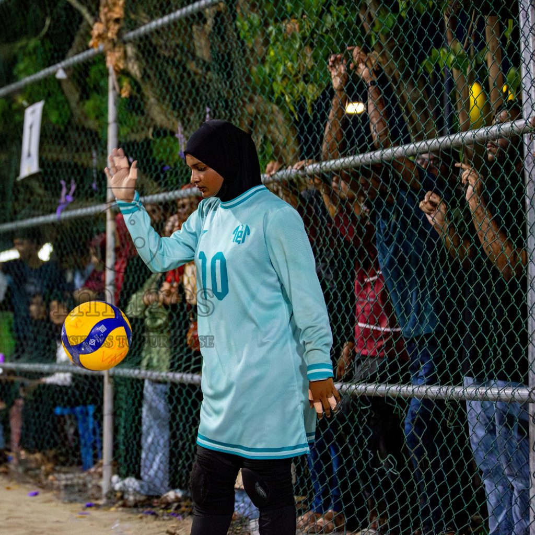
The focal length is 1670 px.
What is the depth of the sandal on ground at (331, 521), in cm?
950.0
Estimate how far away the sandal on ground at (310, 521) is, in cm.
968.0
